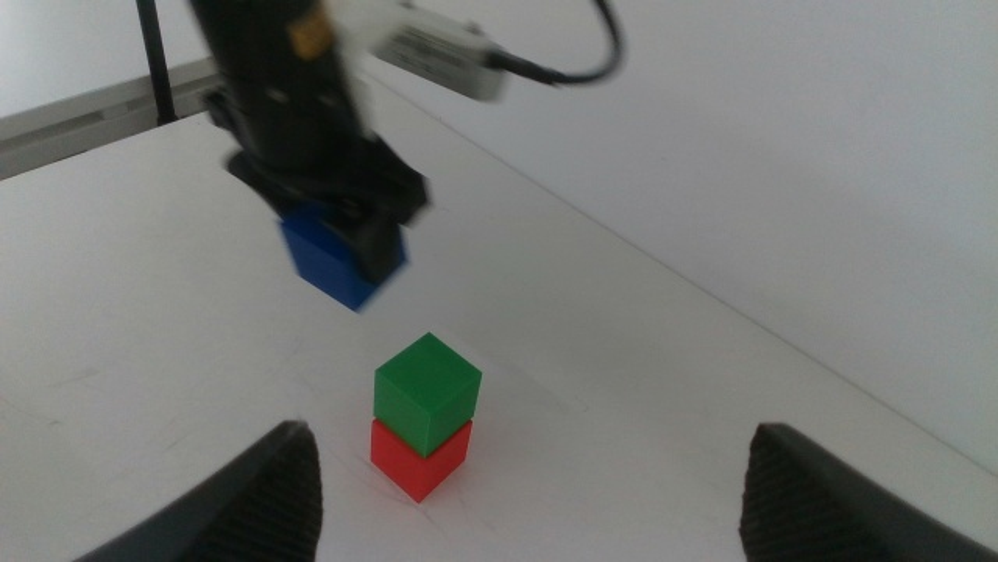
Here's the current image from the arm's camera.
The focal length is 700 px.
- How far forward must the end effector still travel before its fingertips draw even with the green cube at pixel (428, 383)?
- Roughly 0.294 m.
- Would lining up on the red cube at pixel (417, 473) mean heading right?
- Nope.
- Need the left-right offset of the green cube at pixel (428, 383) wrt the fingertips.
- Left: 0.051 m.
- fingertips to the red cube at pixel (417, 473), forward component along the gripper's axis only?
- Roughly 0.305 m.
